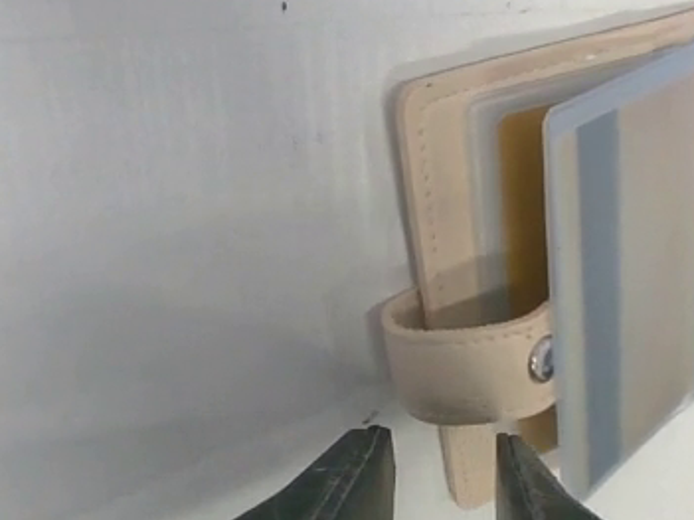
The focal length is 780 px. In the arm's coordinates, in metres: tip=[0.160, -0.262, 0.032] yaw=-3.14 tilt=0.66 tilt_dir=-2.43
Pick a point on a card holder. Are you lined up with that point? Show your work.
Card holder: pixel (469, 348)
Going straight down, the gripper lands at: (414, 415)
Offset right in the picture ≈ 0.008 m
Offset up in the picture ≈ 0.017 m
Picture right, in the arm's axes = (cos(yaw), sin(yaw)) = (cos(-3.14), sin(-3.14)) = (-1.000, -0.002)
Picture up, in the arm's axes = (-sin(yaw), cos(yaw)) = (0.002, -1.000)
Move = offset right · picture right + offset up · picture up = 0.008 · (-1.000, -0.002) + 0.017 · (0.002, -1.000) = (-0.008, -0.017) m
Target = tip + move = (0.160, -0.262) + (-0.008, -0.017) = (0.152, -0.279) m
Distance to move = √((-0.008)² + (-0.017)²) = 0.019 m
Lined up (within 0.02 m)? 0.019 < 0.02, so yes
